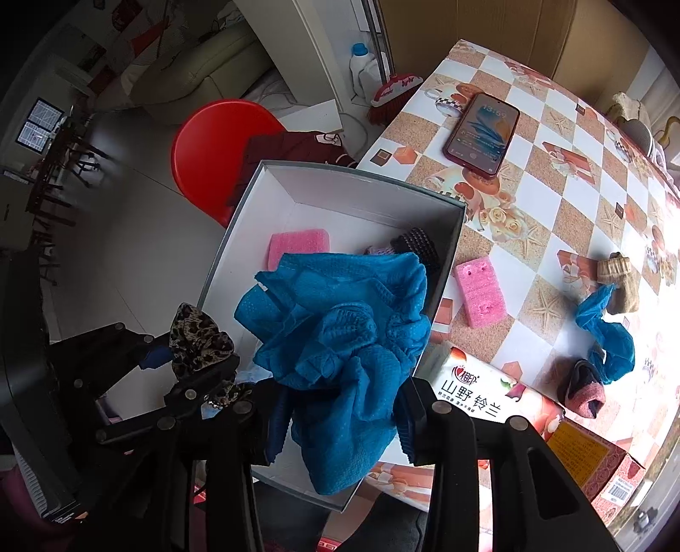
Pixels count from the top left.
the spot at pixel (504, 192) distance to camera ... 10.5 in
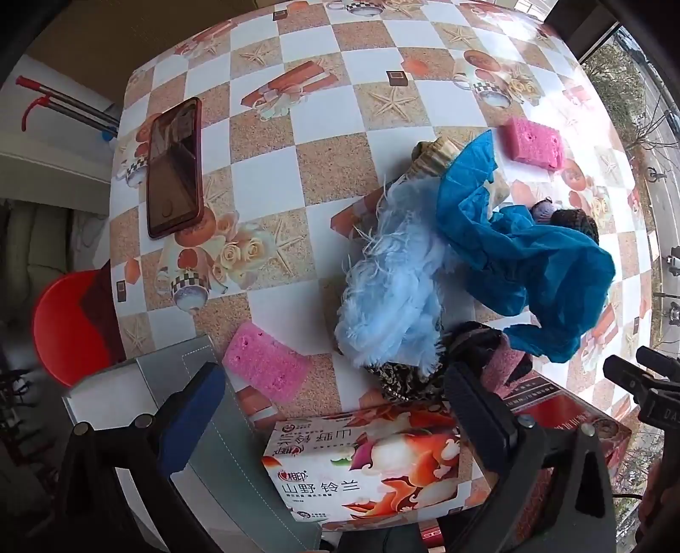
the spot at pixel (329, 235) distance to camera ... 9.2 in
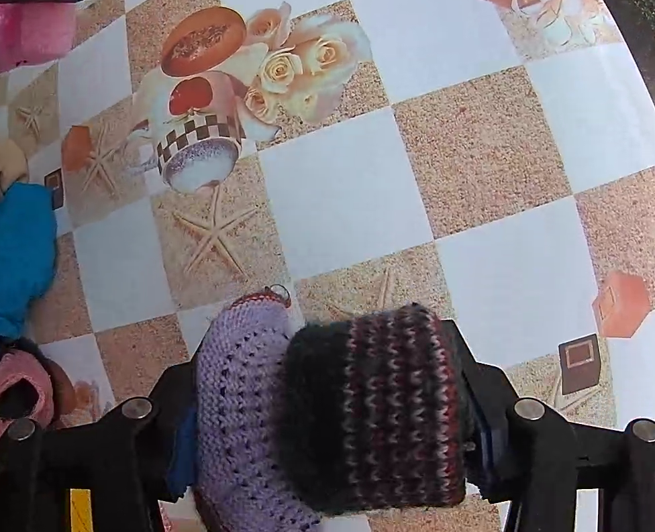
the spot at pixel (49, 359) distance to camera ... 8.9 in
